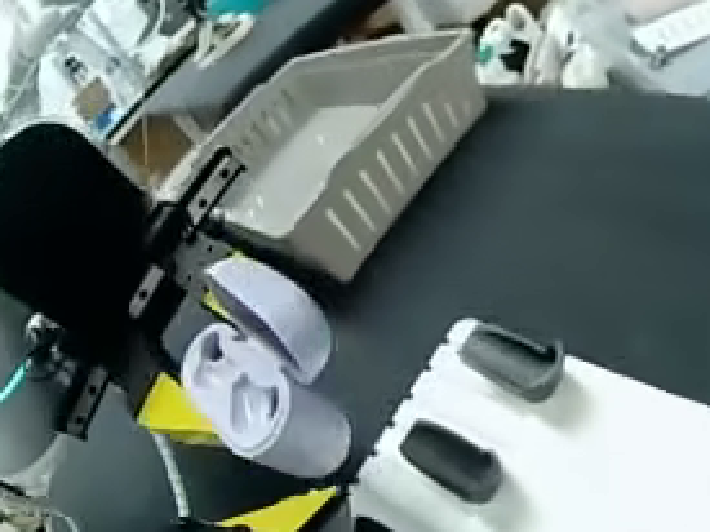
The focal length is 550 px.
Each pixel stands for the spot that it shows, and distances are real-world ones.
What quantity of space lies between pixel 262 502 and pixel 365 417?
10.2cm

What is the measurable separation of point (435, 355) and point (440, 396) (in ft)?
0.10

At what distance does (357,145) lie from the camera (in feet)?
1.32

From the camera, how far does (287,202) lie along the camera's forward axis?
608 mm

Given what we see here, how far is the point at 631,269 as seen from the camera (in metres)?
0.28

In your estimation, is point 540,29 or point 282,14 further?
point 282,14

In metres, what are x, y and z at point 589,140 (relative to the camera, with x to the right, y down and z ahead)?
(0.172, -0.098, 0.376)

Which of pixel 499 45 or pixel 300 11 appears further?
pixel 300 11

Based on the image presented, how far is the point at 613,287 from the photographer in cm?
28.6

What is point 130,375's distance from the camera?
235 millimetres

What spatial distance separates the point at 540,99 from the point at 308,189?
0.27 m

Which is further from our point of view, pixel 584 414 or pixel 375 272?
pixel 375 272

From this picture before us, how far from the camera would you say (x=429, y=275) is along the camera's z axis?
0.39 meters

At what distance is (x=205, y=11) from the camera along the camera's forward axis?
1.54 metres

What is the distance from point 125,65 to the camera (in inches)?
115.51

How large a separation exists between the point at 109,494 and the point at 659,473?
53.1 centimetres

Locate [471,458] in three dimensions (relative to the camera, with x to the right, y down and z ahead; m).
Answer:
(0.051, 0.090, 0.239)

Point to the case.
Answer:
[246, 378]
